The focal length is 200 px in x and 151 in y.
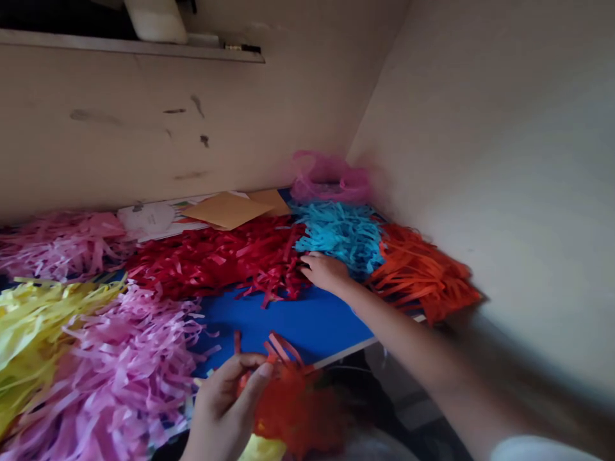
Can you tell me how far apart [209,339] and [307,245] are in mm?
286

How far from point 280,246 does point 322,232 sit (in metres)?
0.103

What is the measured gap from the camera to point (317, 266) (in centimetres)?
39.7

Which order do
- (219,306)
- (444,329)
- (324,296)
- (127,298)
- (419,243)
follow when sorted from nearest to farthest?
(127,298) → (219,306) → (324,296) → (419,243) → (444,329)

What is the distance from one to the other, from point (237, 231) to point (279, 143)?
335 millimetres

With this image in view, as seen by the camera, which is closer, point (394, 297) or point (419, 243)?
point (394, 297)

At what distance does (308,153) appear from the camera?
48.4 cm

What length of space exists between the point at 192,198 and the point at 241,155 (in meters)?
0.214

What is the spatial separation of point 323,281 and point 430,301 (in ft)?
0.766

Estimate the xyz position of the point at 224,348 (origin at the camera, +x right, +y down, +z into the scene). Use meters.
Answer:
(-0.139, 0.262, 0.327)

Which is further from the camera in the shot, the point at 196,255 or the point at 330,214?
the point at 330,214

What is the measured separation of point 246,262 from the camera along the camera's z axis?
1.348ft

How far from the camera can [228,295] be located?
0.393m

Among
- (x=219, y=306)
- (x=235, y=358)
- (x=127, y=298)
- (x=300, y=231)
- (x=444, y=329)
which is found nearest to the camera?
(x=235, y=358)

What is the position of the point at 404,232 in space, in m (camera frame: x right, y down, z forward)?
(0.259, 0.006, 0.571)

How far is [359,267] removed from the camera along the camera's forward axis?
459mm

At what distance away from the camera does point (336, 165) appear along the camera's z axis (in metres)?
0.594

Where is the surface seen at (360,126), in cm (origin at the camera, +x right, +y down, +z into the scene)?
(14.7, -38.9, 58.3)

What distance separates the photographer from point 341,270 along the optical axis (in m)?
0.411

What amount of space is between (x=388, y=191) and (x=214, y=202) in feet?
1.614

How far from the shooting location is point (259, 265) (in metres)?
0.418

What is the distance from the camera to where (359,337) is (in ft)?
1.419

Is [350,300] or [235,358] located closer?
[235,358]
